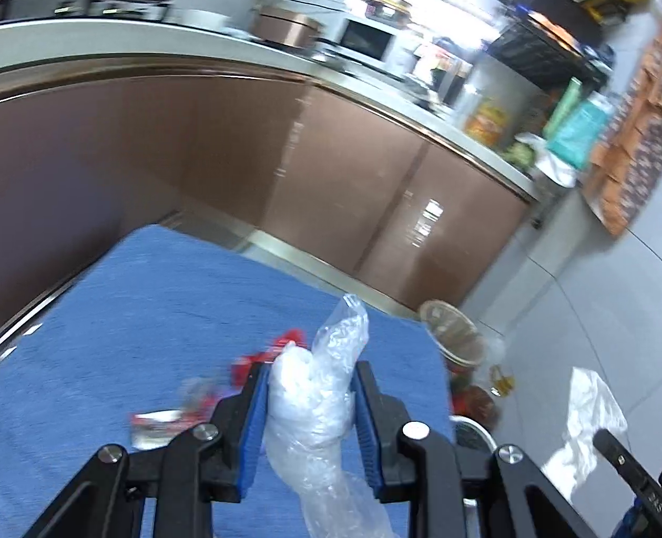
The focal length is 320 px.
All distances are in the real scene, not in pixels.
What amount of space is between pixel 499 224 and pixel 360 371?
116.6 centimetres

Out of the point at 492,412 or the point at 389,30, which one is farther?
the point at 389,30

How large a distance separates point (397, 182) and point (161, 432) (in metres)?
1.05

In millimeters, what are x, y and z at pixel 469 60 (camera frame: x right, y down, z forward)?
(686, -1022, 1234)

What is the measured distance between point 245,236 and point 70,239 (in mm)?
877

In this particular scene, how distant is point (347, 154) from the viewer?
1106mm

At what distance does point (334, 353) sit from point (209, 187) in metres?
0.74

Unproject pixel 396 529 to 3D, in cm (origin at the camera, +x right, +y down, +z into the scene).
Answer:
(8.1, 29.4, 27.5)

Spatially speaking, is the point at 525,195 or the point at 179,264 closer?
the point at 179,264

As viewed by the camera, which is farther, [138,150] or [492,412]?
[492,412]

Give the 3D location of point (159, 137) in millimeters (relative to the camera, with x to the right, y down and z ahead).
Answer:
(-288, -230, 465)

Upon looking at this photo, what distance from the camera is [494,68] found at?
1228mm

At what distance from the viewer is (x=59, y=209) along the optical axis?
0.32m

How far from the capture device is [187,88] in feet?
1.50

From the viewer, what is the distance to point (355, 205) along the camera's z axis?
1.19m

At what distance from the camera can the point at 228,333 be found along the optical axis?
411mm

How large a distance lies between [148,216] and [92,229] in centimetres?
15.2

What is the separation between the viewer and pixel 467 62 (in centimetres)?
124.7

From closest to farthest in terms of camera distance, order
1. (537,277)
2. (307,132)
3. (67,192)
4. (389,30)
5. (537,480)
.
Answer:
(537,480)
(67,192)
(537,277)
(307,132)
(389,30)

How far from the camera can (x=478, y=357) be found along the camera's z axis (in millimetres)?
944

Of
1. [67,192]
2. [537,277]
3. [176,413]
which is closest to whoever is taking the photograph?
[176,413]

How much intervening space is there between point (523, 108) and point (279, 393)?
1771 mm

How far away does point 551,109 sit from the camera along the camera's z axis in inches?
38.34
